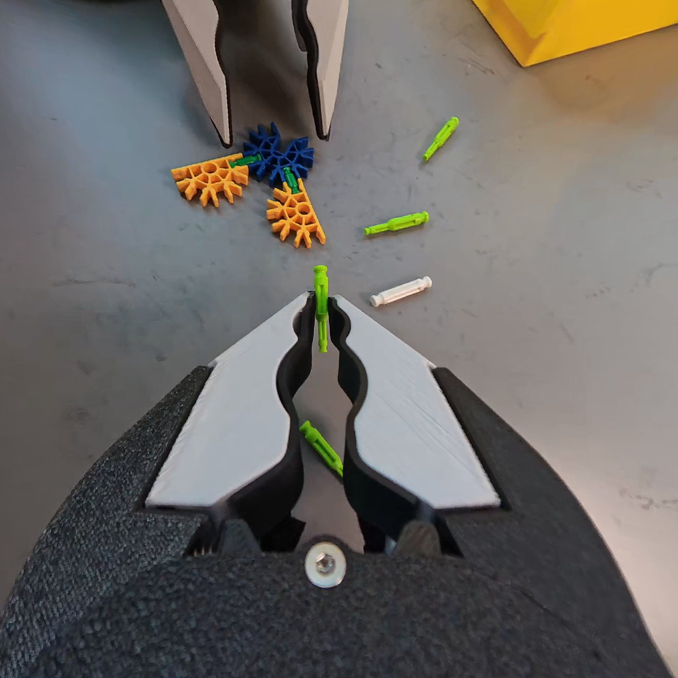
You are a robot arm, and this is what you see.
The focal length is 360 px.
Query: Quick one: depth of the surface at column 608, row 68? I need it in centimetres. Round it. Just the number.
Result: 27
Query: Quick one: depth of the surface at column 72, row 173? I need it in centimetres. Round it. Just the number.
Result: 17
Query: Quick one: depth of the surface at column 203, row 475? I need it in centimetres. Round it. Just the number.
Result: 7
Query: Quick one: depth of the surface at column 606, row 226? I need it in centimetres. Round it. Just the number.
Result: 22
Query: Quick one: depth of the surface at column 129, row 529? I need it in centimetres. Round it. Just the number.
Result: 6
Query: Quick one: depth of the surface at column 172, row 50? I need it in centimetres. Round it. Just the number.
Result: 20
